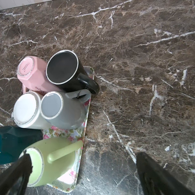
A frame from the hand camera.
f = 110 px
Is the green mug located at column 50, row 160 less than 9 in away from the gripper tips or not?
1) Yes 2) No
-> 1
